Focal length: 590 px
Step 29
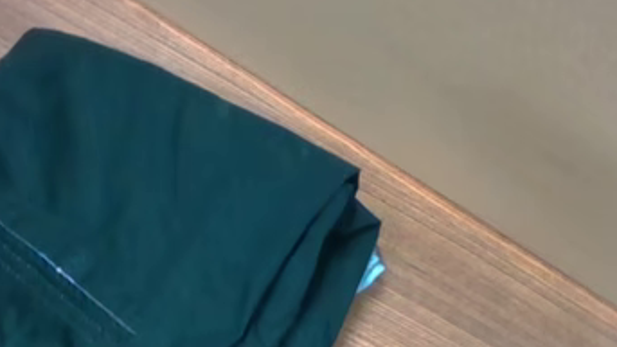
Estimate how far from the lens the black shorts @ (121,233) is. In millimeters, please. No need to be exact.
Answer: 380
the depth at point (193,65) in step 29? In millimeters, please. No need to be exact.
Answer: 509
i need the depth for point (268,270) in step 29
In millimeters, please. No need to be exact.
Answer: 359
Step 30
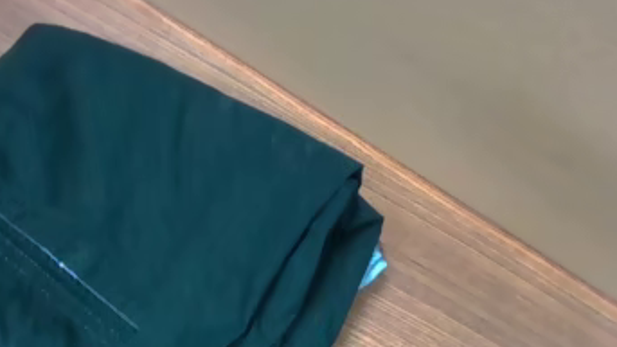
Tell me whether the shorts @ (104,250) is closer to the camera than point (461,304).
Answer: Yes.
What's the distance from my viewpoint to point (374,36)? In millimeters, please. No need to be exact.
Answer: 403
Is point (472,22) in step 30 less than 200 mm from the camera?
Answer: No.
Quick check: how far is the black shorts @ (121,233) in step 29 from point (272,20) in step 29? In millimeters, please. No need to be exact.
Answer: 187
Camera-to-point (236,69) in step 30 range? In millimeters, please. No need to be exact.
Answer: 513
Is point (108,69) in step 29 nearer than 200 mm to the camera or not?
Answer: No.
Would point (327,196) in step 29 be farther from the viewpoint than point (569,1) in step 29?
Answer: Yes.
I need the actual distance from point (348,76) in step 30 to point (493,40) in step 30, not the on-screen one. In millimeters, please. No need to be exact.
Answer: 131
